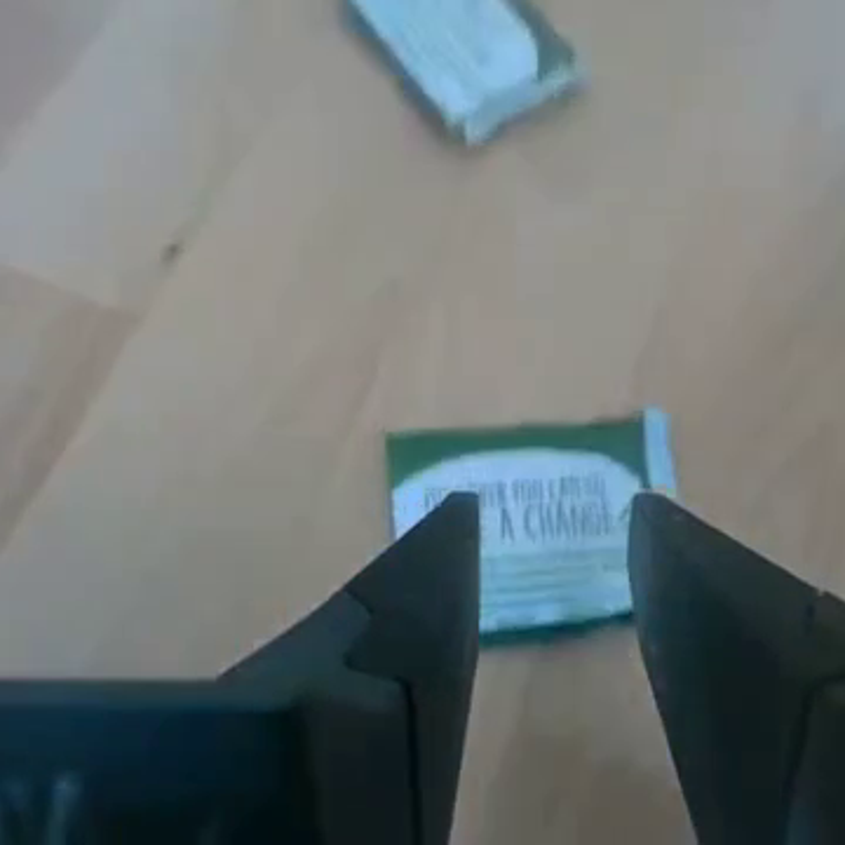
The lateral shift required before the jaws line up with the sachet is 2 mm left.
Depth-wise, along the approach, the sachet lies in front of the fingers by 23 mm.
